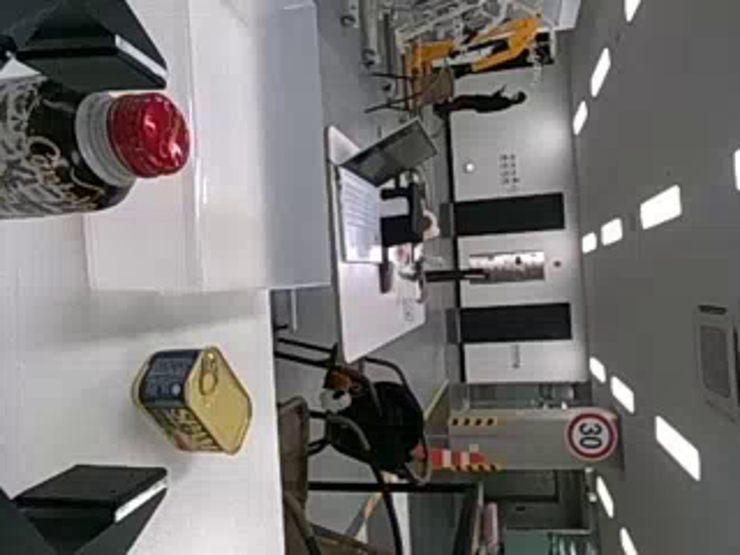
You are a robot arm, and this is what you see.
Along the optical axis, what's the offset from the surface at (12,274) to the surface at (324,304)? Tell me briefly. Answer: Roughly 2.64 m.
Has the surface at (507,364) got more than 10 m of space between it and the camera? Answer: No.
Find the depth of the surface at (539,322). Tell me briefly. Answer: Roughly 7.00 m from the viewpoint.
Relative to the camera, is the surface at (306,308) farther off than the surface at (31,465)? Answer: Yes.
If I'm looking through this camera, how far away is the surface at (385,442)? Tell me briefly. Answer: Estimated at 1.72 m.
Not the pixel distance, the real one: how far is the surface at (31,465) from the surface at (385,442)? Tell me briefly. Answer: Roughly 1.50 m in a straight line.
